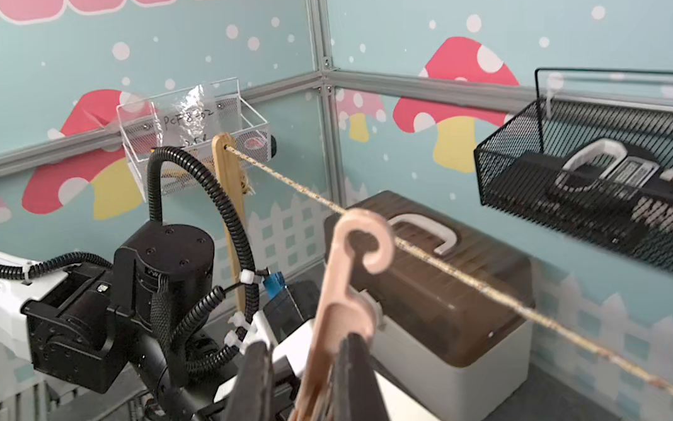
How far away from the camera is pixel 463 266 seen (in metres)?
0.65

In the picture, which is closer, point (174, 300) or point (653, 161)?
point (174, 300)

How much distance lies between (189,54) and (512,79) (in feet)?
1.96

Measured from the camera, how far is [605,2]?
54.1 centimetres

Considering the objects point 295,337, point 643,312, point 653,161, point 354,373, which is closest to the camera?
point 354,373

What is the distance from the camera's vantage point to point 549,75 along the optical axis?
620mm

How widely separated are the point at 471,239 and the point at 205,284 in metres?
0.50

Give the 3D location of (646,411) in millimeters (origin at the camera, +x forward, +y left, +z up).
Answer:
(712, -441, -259)

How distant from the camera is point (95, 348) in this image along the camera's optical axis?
1.048 feet

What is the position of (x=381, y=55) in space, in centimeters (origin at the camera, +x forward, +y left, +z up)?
(86.4, -9.1, 30.7)

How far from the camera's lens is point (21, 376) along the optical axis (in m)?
0.80

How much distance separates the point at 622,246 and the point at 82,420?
0.83m

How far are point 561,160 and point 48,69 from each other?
800 mm

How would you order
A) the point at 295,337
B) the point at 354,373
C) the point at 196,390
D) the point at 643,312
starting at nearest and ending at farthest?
the point at 354,373 < the point at 295,337 < the point at 196,390 < the point at 643,312

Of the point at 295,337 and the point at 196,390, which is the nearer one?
the point at 295,337

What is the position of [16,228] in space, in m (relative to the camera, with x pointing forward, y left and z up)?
(0.708, 0.567, -0.029)

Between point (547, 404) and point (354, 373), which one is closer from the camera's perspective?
point (354, 373)

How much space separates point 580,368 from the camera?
769 millimetres

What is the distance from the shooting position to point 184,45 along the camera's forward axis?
31.06 inches

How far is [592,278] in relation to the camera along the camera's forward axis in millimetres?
700

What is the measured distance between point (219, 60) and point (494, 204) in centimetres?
59.9

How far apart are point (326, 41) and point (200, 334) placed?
2.560 feet

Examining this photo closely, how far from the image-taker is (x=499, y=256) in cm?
65.5
